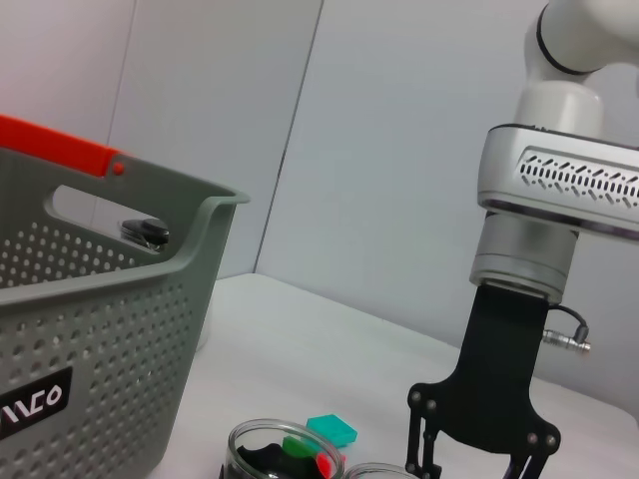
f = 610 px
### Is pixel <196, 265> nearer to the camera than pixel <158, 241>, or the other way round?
Pixel <196, 265>.

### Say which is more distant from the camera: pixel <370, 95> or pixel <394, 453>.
Pixel <370, 95>.

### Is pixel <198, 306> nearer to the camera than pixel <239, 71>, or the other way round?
Pixel <198, 306>.

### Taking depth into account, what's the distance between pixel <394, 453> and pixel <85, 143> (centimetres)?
35.9 cm.

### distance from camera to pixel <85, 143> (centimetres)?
45.9 cm.

